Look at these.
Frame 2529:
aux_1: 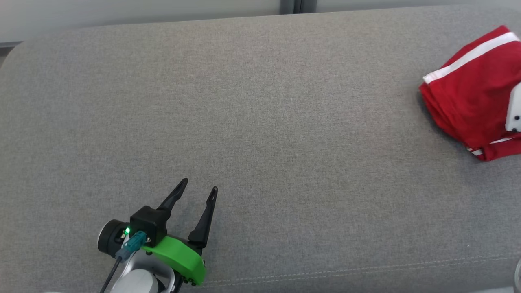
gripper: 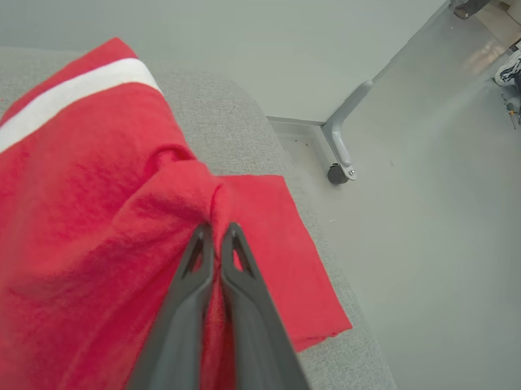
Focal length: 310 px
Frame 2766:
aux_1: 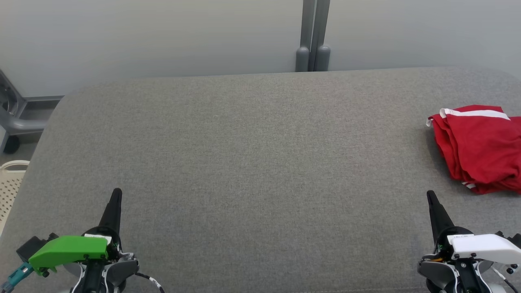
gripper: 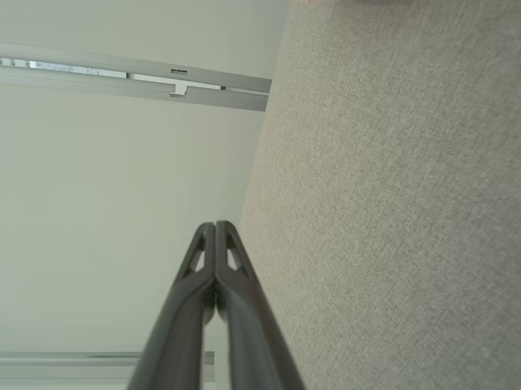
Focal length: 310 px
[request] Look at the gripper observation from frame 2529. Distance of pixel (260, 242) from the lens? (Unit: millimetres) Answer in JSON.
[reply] {"result_mm": 248}
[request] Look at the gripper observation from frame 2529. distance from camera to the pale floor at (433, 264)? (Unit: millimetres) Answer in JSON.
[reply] {"result_mm": 959}
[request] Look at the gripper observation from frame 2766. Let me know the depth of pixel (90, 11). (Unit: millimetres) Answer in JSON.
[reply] {"result_mm": 587}
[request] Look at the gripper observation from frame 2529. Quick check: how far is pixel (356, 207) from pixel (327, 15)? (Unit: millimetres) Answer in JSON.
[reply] {"result_mm": 490}
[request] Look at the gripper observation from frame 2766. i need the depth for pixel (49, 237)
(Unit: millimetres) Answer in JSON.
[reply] {"result_mm": 807}
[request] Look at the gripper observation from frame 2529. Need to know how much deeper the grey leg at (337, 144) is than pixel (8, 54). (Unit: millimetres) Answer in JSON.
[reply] {"result_mm": 704}
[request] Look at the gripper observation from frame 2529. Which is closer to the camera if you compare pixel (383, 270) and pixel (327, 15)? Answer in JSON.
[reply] {"result": "pixel (327, 15)"}
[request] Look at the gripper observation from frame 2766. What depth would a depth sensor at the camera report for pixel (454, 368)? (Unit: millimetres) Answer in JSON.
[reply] {"result_mm": 160}
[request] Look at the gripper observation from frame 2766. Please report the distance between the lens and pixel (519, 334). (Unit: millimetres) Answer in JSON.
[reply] {"result_mm": 138}
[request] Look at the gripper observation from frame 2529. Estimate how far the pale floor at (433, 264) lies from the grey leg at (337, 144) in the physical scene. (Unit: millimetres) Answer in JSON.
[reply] {"result_mm": 430}
